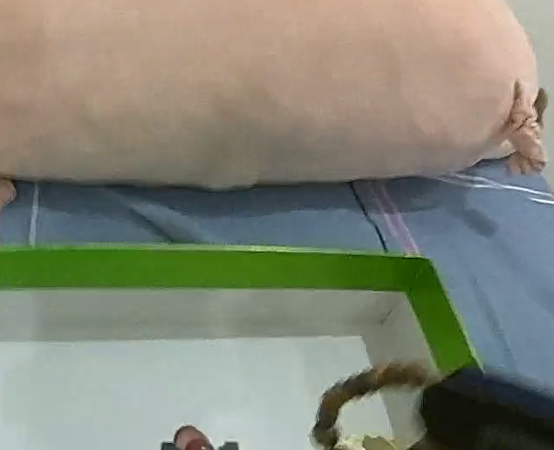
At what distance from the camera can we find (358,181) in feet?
1.648

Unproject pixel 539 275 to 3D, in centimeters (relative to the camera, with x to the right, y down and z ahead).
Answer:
(27.1, 4.0, 49.4)

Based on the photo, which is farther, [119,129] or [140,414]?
[119,129]

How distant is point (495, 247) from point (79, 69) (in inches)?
16.00

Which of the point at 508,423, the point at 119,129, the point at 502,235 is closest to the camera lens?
the point at 508,423

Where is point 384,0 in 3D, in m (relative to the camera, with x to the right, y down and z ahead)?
(0.090, -0.181, 0.391)

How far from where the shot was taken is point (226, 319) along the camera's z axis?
1.062 ft

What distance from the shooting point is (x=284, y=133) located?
1.246ft

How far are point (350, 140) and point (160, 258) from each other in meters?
0.196

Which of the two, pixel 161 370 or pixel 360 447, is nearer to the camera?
pixel 360 447

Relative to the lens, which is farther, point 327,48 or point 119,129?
point 327,48

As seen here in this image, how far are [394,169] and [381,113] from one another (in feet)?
0.230

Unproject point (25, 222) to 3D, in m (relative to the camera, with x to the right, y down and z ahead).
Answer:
(-0.178, -0.007, 0.349)

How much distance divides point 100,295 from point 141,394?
0.204 ft

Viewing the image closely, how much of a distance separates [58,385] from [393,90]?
31.9cm

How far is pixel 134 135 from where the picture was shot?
34.9cm

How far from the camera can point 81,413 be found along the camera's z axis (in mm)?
263

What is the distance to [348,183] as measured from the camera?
1.625 feet

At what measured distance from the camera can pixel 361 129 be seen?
40.3cm

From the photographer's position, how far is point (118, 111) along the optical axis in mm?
339

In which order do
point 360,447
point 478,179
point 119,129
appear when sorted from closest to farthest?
1. point 360,447
2. point 119,129
3. point 478,179

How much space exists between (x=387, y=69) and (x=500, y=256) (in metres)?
0.221

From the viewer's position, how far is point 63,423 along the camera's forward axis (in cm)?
25.5
